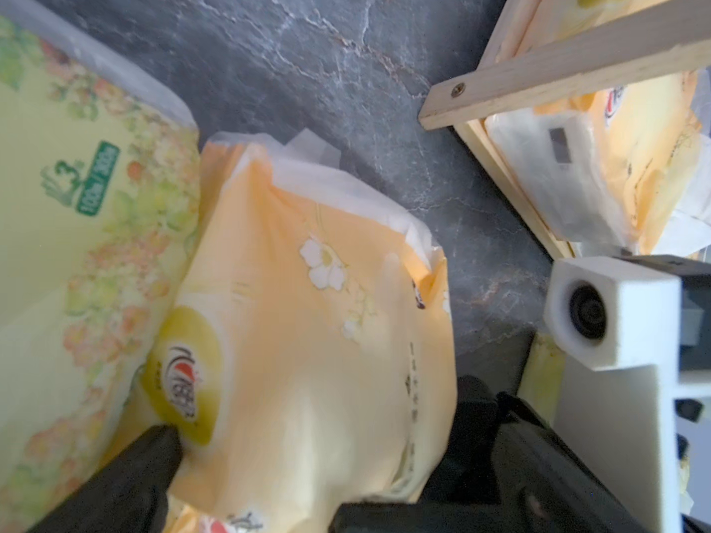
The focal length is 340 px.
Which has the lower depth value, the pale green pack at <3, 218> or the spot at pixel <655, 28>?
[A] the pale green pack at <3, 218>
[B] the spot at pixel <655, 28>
[A] the pale green pack at <3, 218>

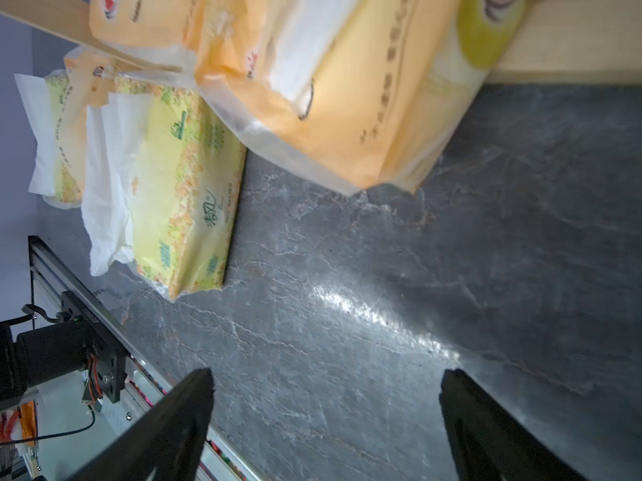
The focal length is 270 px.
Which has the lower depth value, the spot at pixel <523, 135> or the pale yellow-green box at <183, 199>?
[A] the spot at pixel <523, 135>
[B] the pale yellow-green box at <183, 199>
[A] the spot at pixel <523, 135>

